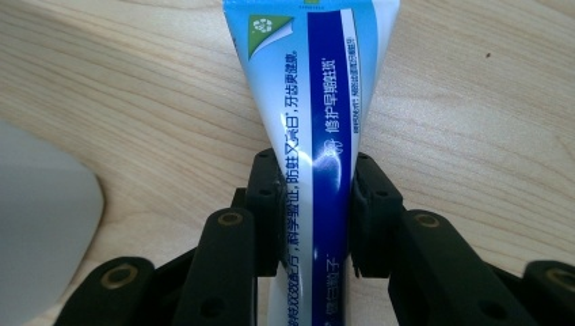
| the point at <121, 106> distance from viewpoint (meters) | 0.130 |
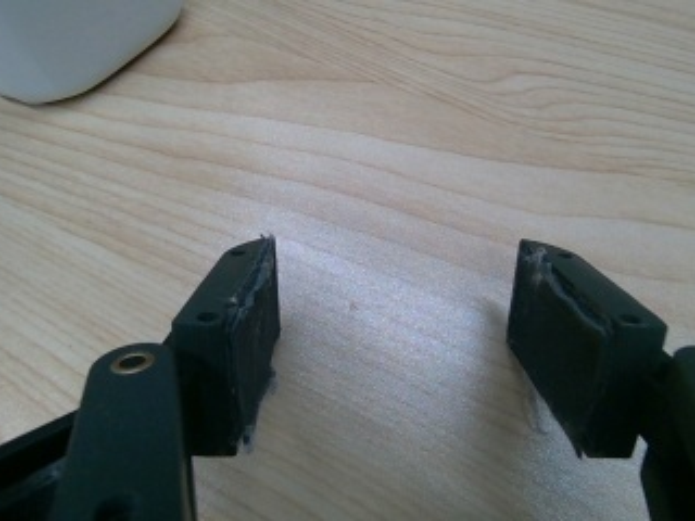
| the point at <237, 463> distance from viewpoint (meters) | 0.095 |
